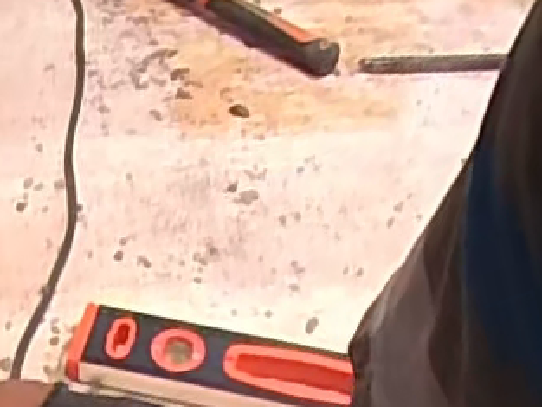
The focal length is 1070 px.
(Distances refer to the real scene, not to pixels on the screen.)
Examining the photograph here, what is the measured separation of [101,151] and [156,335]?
0.23 m

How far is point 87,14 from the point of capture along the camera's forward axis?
1.11 m

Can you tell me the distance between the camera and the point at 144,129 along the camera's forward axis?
1020 millimetres

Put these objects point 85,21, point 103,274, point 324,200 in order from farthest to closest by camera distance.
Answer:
1. point 85,21
2. point 324,200
3. point 103,274

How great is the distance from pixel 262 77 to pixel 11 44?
25.5 cm

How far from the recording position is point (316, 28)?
114.3 centimetres

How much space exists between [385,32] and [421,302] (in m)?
0.86

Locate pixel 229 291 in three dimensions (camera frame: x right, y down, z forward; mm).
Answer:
(-35, 73, 893)

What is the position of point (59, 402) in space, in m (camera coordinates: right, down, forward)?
(-0.128, 0.120, 0.645)

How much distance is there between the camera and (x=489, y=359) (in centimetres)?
30.3

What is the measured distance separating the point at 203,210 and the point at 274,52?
0.25 metres

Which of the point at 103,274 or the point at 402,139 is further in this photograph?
the point at 402,139

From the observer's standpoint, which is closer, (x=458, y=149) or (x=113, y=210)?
(x=113, y=210)

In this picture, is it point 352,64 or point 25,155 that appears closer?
point 25,155

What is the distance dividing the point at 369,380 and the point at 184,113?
2.267 feet

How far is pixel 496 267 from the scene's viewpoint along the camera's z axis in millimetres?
295

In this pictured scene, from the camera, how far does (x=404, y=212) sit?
0.98 m

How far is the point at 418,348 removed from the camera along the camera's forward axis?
35.1cm

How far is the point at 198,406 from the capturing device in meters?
0.81

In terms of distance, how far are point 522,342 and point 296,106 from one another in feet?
2.58

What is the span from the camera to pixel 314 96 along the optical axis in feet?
3.54

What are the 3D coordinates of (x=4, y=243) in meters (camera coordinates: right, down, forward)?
(-0.223, 0.034, 0.888)

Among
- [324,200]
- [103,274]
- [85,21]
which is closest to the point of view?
[103,274]
